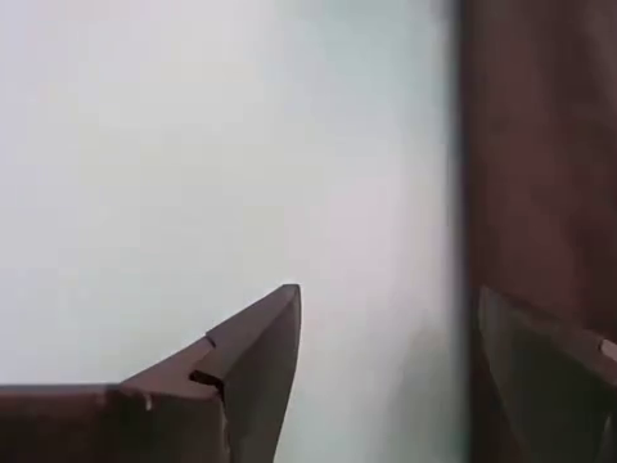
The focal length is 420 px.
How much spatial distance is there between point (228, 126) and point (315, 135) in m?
0.033

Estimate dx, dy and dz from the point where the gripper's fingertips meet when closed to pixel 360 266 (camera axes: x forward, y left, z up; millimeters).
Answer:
(37, 2, 7)

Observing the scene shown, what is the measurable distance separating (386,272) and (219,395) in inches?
3.76

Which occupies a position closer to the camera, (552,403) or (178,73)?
(552,403)

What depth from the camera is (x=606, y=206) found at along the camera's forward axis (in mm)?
154

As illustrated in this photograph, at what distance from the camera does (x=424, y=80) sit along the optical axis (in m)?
0.184

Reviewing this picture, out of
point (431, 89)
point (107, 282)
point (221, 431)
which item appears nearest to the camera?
point (221, 431)

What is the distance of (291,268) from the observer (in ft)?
0.463

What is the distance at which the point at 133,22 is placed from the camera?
17.7 centimetres

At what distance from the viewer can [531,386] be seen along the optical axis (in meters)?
0.077

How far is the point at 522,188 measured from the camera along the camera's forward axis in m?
0.157

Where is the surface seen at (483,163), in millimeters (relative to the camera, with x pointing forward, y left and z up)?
(161, -70, 27)

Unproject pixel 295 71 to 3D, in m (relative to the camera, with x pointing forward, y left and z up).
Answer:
(0.177, 0.005, 0.067)

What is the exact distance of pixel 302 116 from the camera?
168mm

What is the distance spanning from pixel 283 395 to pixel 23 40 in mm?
167

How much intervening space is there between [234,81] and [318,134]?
4.0cm

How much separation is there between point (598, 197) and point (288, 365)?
142 millimetres

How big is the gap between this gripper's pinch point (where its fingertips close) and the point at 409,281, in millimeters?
39

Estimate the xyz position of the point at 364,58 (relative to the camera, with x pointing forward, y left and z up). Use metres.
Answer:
(0.185, -0.025, 0.077)

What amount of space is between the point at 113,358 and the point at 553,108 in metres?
0.189

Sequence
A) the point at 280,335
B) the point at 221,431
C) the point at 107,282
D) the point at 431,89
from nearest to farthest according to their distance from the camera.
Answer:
the point at 221,431 → the point at 280,335 → the point at 107,282 → the point at 431,89

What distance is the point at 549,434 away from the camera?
2.81 inches

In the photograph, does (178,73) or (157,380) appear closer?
(157,380)

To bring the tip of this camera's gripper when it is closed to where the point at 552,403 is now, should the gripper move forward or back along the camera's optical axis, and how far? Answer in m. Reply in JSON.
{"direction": "back", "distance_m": 0.037}

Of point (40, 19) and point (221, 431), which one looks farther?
point (40, 19)

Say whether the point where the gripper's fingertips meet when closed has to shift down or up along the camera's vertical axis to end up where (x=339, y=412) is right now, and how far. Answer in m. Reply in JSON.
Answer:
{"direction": "down", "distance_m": 0.035}

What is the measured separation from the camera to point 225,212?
0.147 m
